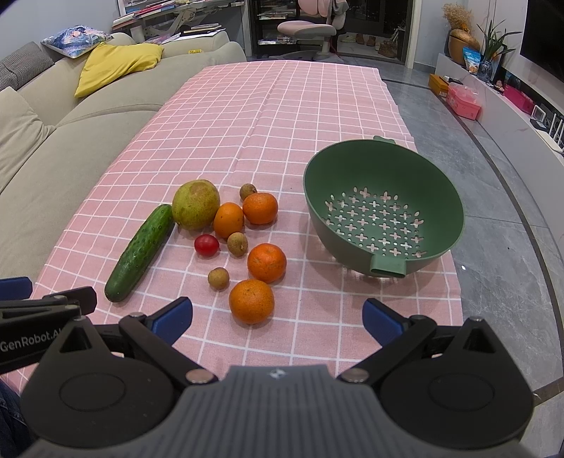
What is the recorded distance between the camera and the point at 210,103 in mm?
619

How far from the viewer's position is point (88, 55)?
86.9cm

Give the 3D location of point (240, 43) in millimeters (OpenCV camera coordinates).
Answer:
(-387, -1998, 2172)

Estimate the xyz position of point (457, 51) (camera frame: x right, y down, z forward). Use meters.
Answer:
(1.539, -1.602, 1.435)

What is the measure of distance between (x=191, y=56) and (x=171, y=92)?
0.50 m

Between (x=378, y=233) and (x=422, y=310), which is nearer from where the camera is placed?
(x=422, y=310)

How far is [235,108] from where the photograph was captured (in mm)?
585

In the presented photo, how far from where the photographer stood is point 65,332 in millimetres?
64

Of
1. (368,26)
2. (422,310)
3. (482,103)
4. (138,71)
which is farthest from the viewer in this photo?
(368,26)

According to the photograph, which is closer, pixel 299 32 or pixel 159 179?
pixel 159 179

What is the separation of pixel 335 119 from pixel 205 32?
4.215ft

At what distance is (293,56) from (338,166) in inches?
85.62

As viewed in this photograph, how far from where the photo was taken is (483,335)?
0.216 feet

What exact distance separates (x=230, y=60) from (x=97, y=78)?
71.0 centimetres

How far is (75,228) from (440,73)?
9.562 ft

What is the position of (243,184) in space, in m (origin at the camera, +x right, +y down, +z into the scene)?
(-0.054, -0.083, 0.402)

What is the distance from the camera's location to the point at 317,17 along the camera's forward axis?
1667mm

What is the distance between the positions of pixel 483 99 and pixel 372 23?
2450mm

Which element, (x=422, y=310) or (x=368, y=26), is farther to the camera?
(x=368, y=26)

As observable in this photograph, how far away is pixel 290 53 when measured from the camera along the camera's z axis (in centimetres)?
201.3

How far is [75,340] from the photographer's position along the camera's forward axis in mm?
66

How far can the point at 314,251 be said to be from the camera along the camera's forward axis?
1.061 feet

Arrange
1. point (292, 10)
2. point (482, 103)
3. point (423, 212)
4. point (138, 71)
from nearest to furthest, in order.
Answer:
1. point (423, 212)
2. point (138, 71)
3. point (482, 103)
4. point (292, 10)
